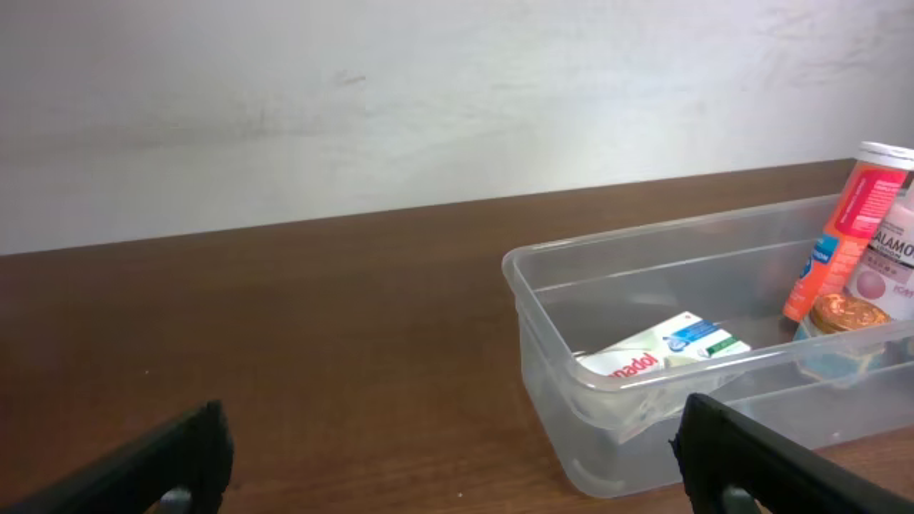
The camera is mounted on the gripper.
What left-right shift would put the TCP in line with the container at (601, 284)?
10.0 cm right, more or less.
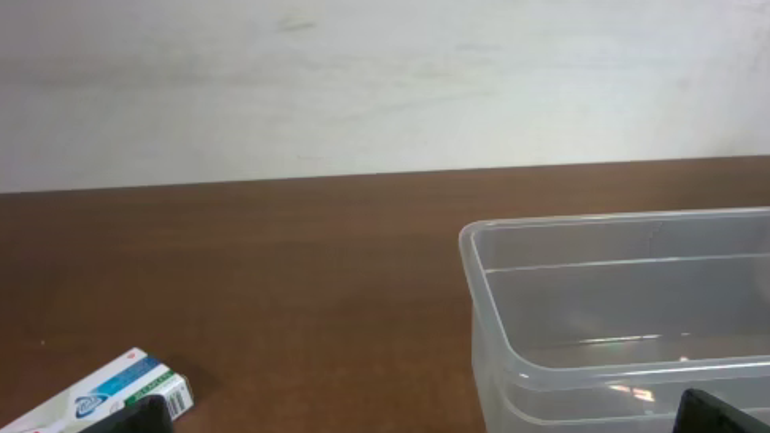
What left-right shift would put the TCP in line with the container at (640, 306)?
14.3 cm right, more or less.
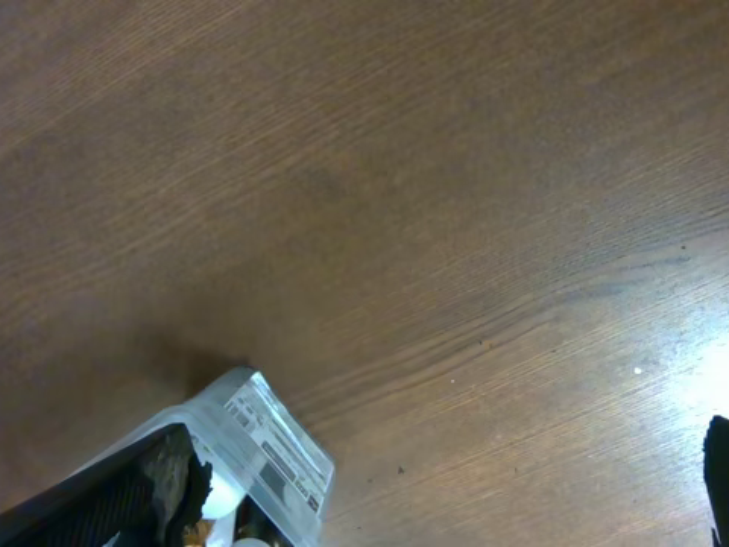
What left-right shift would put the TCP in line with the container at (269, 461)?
9.7 cm left, more or less.
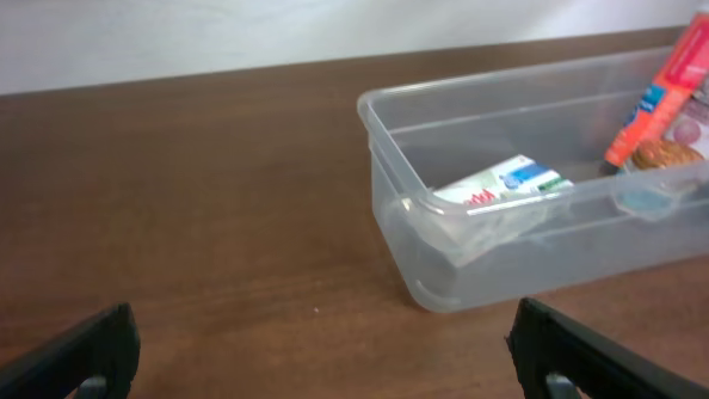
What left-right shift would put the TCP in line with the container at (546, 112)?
16.9 cm right, more or less.
